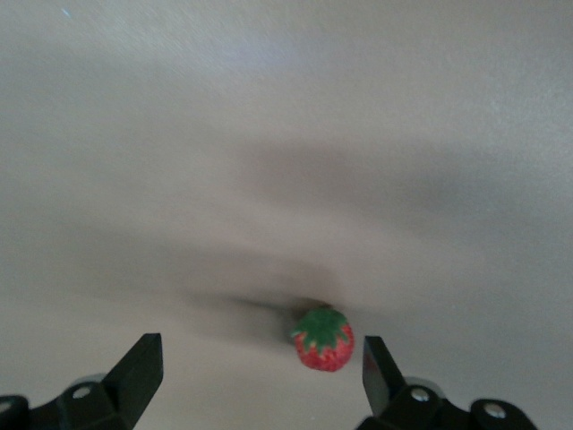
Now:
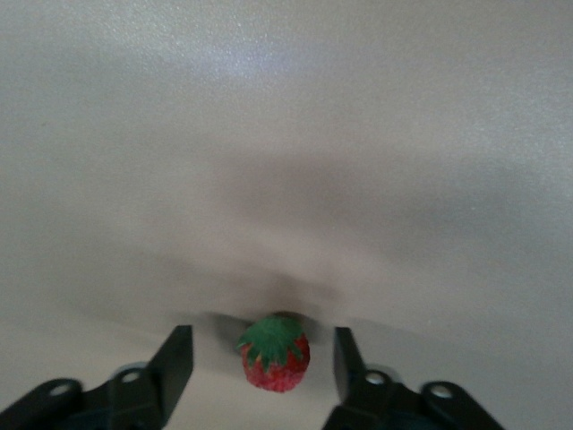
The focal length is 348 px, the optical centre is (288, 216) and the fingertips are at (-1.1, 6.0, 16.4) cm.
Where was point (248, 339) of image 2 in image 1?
[302, 328]
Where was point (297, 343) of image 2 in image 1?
[344, 330]
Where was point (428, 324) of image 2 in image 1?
[452, 309]
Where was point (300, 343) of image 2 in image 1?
[346, 330]
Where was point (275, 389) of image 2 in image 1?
[327, 369]
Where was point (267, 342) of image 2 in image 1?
[319, 331]
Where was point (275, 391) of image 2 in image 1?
[327, 370]
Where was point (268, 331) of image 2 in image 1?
[319, 321]
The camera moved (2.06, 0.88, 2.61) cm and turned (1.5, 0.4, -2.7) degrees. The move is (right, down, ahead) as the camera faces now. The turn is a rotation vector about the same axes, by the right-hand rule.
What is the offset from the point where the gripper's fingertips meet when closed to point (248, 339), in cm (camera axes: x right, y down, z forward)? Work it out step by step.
In image 1: (302, 328)
Lens distortion: small
With the camera's turn undone = (302, 328) rotated by (-1.5, -0.4, 2.7) degrees = (294, 339)
Disparity in x = 294 - 248 = 46 px
Pixels from centre = 294 - 288 = 6 px
Depth = (focal length × move right - pixels from centre × move ahead) / disparity = (348 × 2.06 - 6 × 2.61) / 46 = (716.88 - 15.66) / 46 = 701.22 / 46 = 15.2 cm
Right of the camera = (x - centre x) × depth / focal length = (248 - 288) × 15.2 / 348 = -1.7 cm
Down from the camera = (y - centre y) × depth / focal length = (339 - 216) × 15.2 / 348 = 5.4 cm
From the fingertips = (right, down, depth) - fingertips = (-1.7, 5.4, 15.2) - (-1.1, 6.0, 16.4) = (-0.6, -0.6, -1.2) cm
Between the fingers? yes
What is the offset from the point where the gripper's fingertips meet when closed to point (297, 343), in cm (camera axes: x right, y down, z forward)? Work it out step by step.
In image 1: (344, 330)
Lens distortion: small
With the camera's turn undone = (344, 330) rotated by (-1.5, -0.4, 2.7) degrees = (336, 343)
Disparity in x = 336 - 297 = 39 px
Pixels from centre = 336 - 288 = 48 px
Depth = (focal length × move right - pixels from centre × move ahead) / disparity = (348 × 2.06 - 48 × 2.61) / 39 = (716.88 - 125.28) / 39 = 591.6 / 39 = 15.2 cm
Right of the camera = (x - centre x) × depth / focal length = (297 - 288) × 15.2 / 348 = 0.4 cm
Down from the camera = (y - centre y) × depth / focal length = (343 - 216) × 15.2 / 348 = 5.5 cm
From the fingertips = (right, down, depth) - fingertips = (0.4, 5.5, 15.2) - (-1.1, 6.0, 16.4) = (1.5, -0.5, -1.2) cm
Between the fingers? yes
